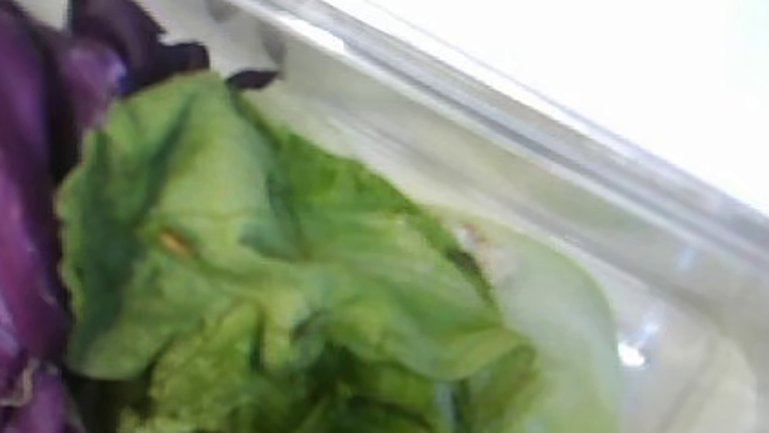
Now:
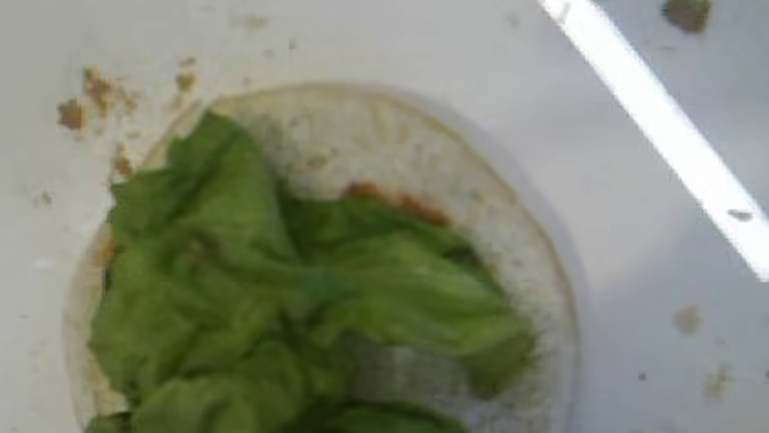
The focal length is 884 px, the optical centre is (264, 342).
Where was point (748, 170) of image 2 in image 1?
out of view
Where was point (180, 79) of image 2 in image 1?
out of view
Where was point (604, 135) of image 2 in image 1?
out of view
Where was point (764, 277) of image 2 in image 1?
out of view
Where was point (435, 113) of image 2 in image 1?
out of view
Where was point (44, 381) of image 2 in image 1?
out of view
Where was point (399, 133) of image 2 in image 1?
out of view
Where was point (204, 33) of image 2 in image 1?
out of view
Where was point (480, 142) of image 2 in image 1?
out of view
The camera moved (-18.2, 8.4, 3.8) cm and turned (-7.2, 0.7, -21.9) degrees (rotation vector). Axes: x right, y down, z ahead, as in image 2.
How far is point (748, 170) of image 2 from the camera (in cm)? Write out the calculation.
Same point in image 1: out of view, so can't triangulate
Depth ≈ 14.4 cm
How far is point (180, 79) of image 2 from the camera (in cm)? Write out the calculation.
Same point in image 1: out of view, so can't triangulate
Depth ≈ 15.8 cm
